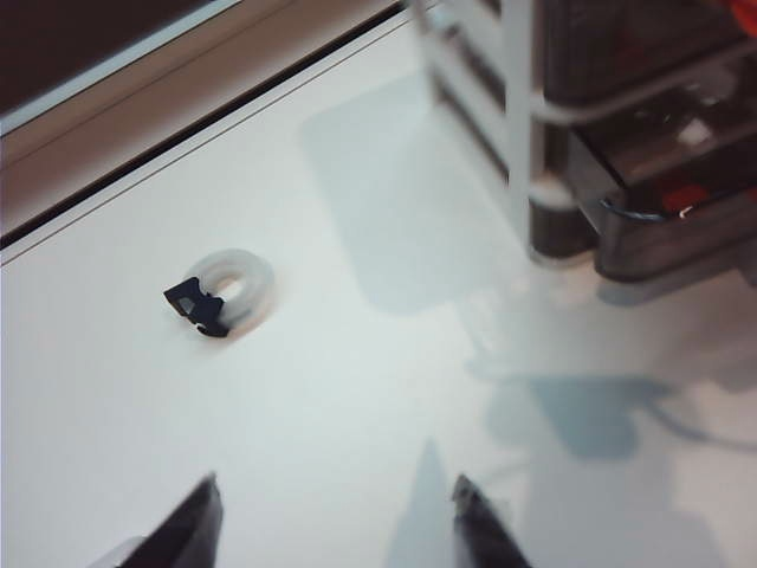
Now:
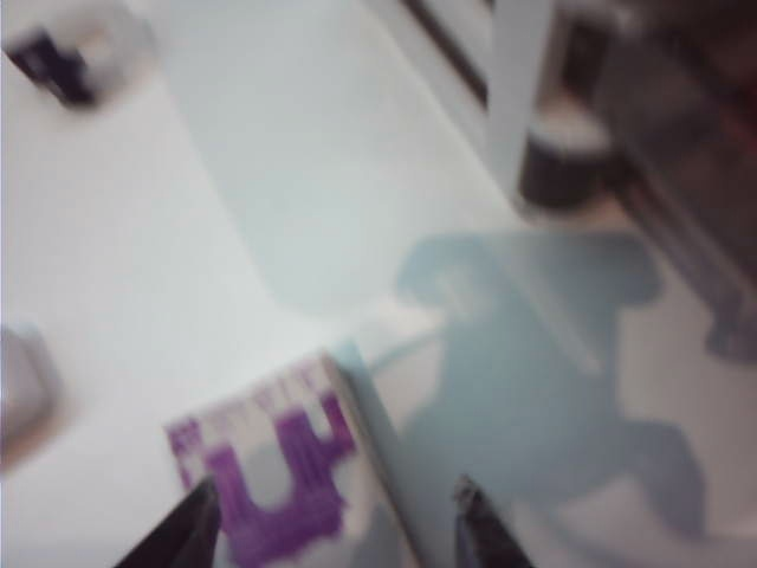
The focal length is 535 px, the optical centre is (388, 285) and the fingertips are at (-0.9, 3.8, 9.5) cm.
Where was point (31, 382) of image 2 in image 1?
out of view
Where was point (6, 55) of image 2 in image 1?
[165, 297]
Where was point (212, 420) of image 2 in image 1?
out of view
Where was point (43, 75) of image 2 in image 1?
[191, 312]
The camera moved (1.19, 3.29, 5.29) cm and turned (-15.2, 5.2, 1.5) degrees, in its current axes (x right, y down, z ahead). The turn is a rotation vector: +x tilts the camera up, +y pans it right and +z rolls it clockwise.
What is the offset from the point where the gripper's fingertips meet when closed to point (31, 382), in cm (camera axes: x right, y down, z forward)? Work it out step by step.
Match in image 1: out of view, so can't triangulate
Depth ~ 18.6 cm
Right of the camera = (x - centre x) * depth / focal length = (31 - 388) * 18.6 / 535 = -12.4 cm
Down from the camera = (y - centre y) * depth / focal length = (382 - 285) * 18.6 / 535 = 3.4 cm
Offset = (right, down, depth) - fingertips = (-12.4, 3.4, 18.6) - (-0.9, 3.8, 9.5) = (-11.5, -0.4, 9.1) cm
Between the fingers? no
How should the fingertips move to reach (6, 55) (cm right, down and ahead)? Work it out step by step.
Match in image 1: (165, 297)
Lens distortion: small
Corrected for the turn = (165, 297) rotated by (15.2, -5.2, -1.5) degrees = (96, 157)
Disparity in y = 157 - 55 = 102 px
Pixels from centre = 157 - 285 = -128 px
Depth = (focal length * move down - pixels from centre * move ahead) / disparity = (535 * 3.29 - (-128) * 5.29) / 102 = (1760.15 - (-677.12)) / 102 = 2437.27 / 102 = 23.9 cm
Right of the camera = (x - centre x) * depth / focal length = (6 - 388) * 23.9 / 535 = -17.1 cm
Down from the camera = (y - centre y) * depth / focal length = (55 - 285) * 23.9 / 535 = -10.3 cm
Offset = (right, down, depth) - fingertips = (-17.1, -10.3, 23.9) - (-0.9, 3.8, 9.5) = (-16.2, -14.1, 14.4) cm
Between the fingers? no
